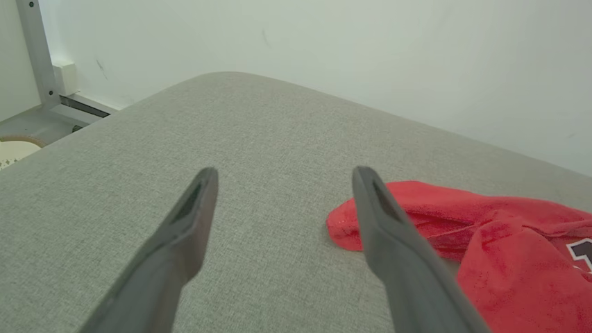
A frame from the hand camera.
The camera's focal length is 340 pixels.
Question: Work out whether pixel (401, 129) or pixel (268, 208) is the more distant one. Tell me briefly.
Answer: My answer is pixel (401, 129).

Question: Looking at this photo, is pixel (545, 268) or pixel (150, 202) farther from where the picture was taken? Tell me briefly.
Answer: Pixel (150, 202) is the more distant one.

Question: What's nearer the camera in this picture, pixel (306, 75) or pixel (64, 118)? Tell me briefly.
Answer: Pretty sure it's pixel (306, 75).

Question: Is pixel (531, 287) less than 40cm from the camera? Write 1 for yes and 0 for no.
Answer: 1

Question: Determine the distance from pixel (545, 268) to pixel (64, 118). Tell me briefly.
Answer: My estimate is 105.3cm.

